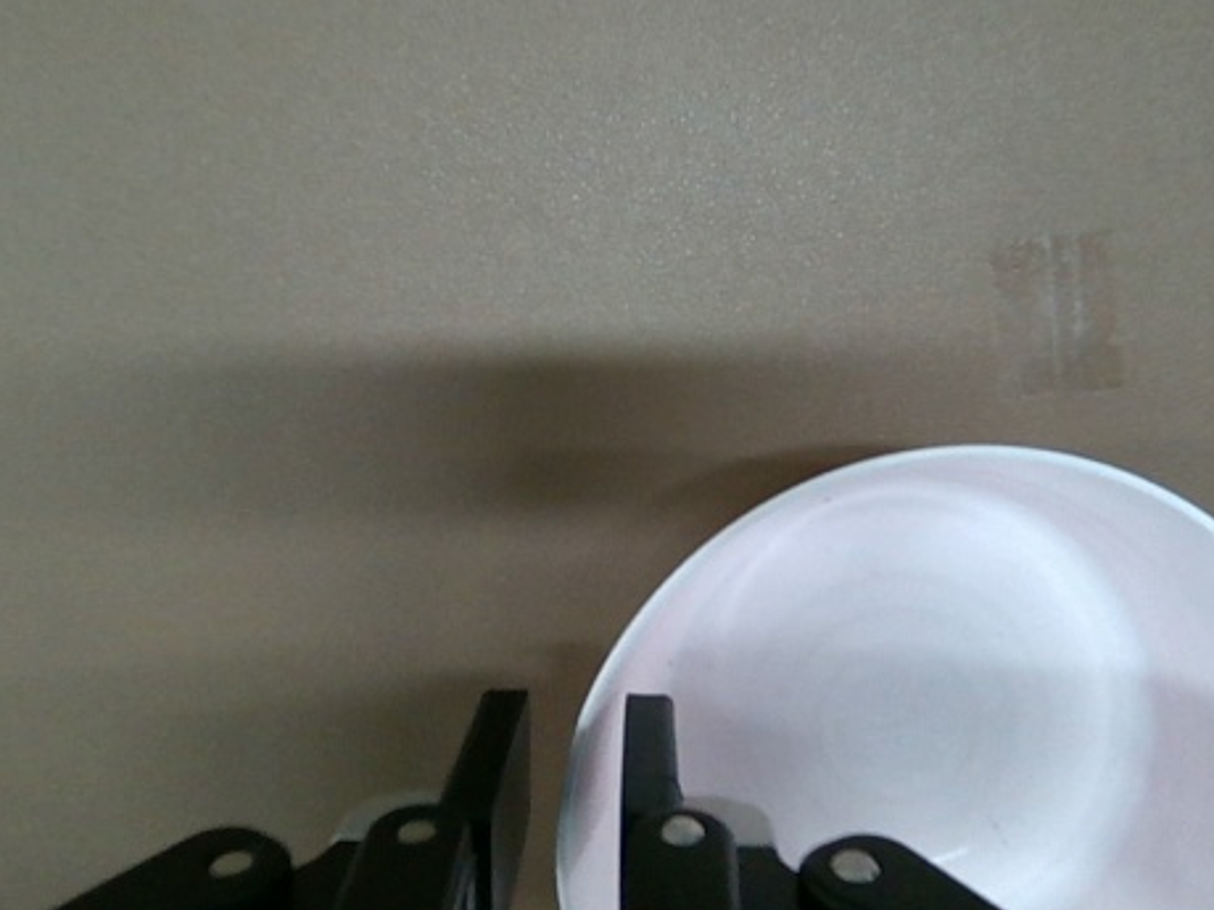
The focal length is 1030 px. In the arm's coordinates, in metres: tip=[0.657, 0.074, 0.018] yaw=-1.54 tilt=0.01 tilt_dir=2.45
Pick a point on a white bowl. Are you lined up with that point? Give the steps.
White bowl: at (1009, 660)
Going straight down, the gripper lands at: (574, 754)
Error right in the picture: about 0.077 m
Error up in the picture: about 0.006 m
Picture right, in the arm's axes = (cos(yaw), sin(yaw)) = (cos(-1.54), sin(-1.54)) = (0.031, -1.000)
Picture up, in the arm's axes = (-sin(yaw), cos(yaw)) = (1.000, 0.031)
Move = error right * picture right + error up * picture up = 0.077 * (0.031, -1.000) + 0.006 * (1.000, 0.031) = (0.008, -0.077) m
New position = tip + move = (0.657, 0.074) + (0.008, -0.077) = (0.665, -0.003) m
Length of the move = sqrt(0.008^2 + (-0.077)^2) = 0.077 m
Lined up (within 0.02 m)? 0.077 >= 0.02, so no
